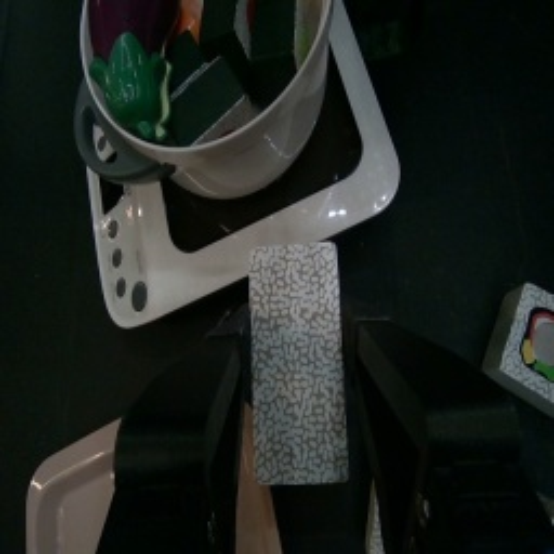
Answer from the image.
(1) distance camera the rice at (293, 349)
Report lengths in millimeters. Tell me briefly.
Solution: The depth of the rice at (293, 349) is 127 mm.
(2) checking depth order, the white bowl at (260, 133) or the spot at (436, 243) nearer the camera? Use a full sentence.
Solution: Comparing the white bowl at (260, 133) with the spot at (436, 243), the nearer to the camera is the white bowl at (260, 133).
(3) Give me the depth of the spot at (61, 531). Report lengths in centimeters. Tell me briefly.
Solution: The depth of the spot at (61, 531) is 20.3 cm.
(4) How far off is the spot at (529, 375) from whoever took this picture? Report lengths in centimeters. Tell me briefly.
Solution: The spot at (529, 375) is at a depth of 16.3 cm.
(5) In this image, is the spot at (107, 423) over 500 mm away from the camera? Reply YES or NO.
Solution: NO
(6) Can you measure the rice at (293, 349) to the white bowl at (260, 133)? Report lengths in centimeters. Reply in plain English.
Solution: Straight-line distance, the rice at (293, 349) to the white bowl at (260, 133): 7.4 cm.
